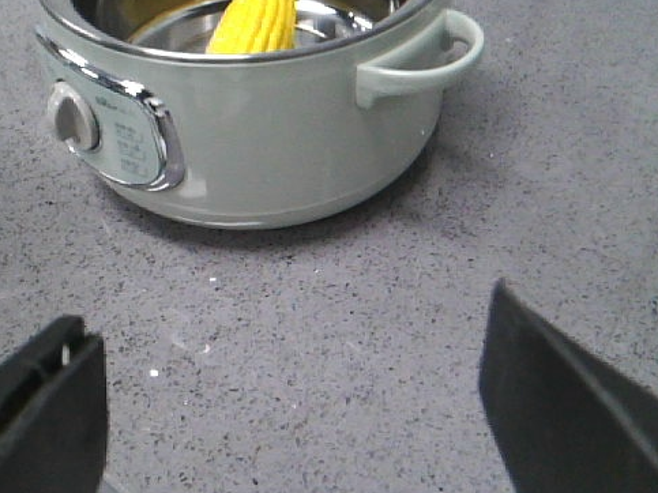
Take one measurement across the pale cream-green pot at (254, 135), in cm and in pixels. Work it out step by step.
Physical size ≈ 22.0 cm
Opposite edges: (54, 79), (467, 16)
Apparent size = √((467 - 54)² + (79 - 16)²) = 418 px
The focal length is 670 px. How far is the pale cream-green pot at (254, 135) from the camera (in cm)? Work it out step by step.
Depth = focal length × physical size / apparent size = 670 × 22.0 / 418 = 35.3 cm
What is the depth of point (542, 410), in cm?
9.3
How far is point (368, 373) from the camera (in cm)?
33.7
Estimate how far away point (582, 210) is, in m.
0.41
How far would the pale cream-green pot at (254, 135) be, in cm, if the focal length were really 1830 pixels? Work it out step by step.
Depth = focal length × physical size / apparent size = 1830 × 22.0 / 418 = 96.3 cm
